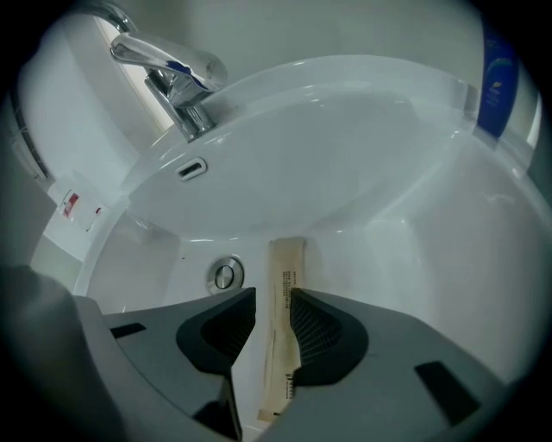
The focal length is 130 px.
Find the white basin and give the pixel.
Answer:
(361,146)

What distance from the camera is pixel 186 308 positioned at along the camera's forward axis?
0.177ft

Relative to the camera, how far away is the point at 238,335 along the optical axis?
0.251 feet

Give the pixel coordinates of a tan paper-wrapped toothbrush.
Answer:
(286,267)

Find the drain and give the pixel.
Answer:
(227, 274)

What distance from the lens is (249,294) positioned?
9.5 cm
